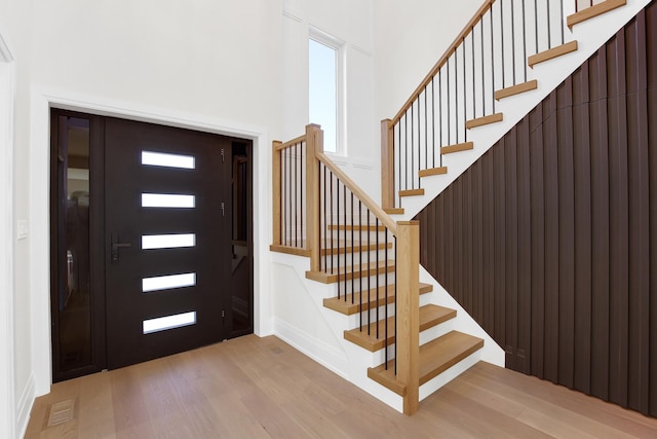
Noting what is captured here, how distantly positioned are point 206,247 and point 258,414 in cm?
160

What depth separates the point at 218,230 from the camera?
9.83 feet

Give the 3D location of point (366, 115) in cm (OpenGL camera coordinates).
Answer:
(62, 166, -479)

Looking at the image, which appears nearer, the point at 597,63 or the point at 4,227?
the point at 4,227

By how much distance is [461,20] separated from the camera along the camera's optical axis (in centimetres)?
371

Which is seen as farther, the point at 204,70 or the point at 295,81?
the point at 295,81

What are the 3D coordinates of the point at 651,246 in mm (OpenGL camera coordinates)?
(1978, -164, -1833)

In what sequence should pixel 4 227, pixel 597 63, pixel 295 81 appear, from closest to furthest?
pixel 4 227 < pixel 597 63 < pixel 295 81

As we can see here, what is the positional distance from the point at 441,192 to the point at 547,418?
186 centimetres

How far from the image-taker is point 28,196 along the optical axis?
6.57 feet

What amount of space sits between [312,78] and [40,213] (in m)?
3.43

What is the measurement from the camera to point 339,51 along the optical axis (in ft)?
15.0

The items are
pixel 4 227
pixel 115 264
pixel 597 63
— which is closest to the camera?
pixel 4 227

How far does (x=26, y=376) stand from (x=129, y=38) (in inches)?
99.7

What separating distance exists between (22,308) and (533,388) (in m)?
3.48

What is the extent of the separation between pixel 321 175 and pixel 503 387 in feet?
7.23

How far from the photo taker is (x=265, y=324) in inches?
124

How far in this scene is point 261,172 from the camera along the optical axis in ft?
10.3

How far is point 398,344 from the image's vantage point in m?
1.95

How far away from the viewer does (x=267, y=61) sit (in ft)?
10.6

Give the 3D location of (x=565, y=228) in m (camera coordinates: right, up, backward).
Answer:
(1.72, -0.07, -2.17)

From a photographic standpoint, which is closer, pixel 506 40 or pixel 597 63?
pixel 597 63

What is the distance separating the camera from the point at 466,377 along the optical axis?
231cm
